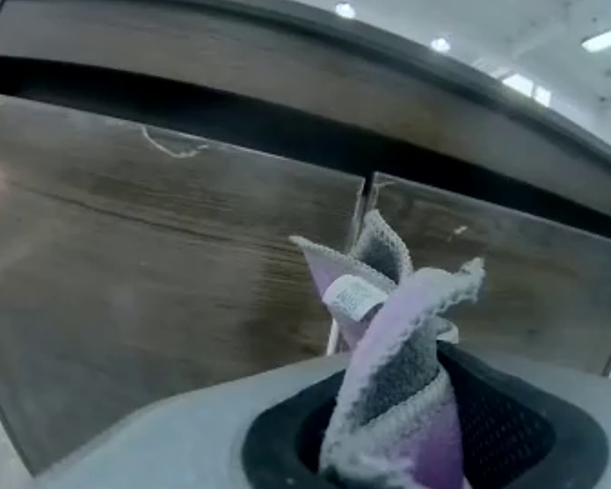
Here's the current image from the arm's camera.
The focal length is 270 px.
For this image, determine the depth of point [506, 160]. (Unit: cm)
I'd say 16.0 cm.
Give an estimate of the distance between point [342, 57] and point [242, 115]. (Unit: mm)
Straight line: 73 mm.
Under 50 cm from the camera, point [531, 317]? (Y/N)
Y.
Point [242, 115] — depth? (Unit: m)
That's 0.171 m.
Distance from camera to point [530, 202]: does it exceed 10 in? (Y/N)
N.
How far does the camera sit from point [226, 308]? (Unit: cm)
I'd estimate 20.1 cm.
